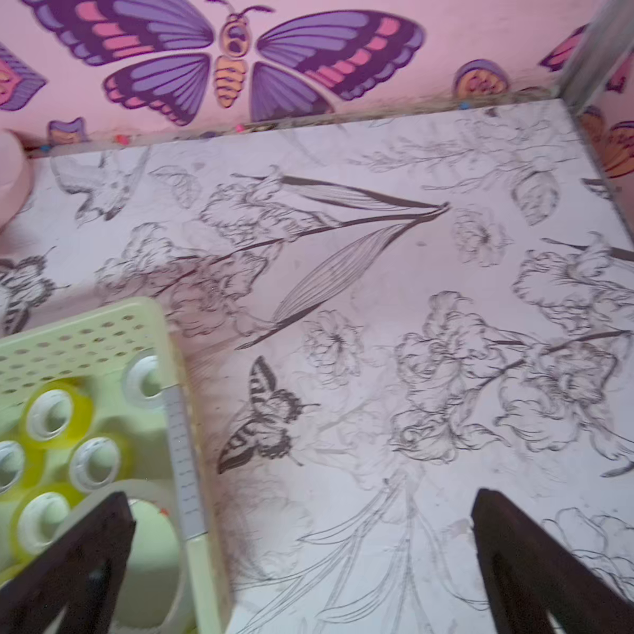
Operator: gap between jaw tips and the yellow roll near 57,412 (mm)?
Robot: 294
Operator: gap between jaw tips and the wide tape roll near 146,492 (mm)?
Robot: 183
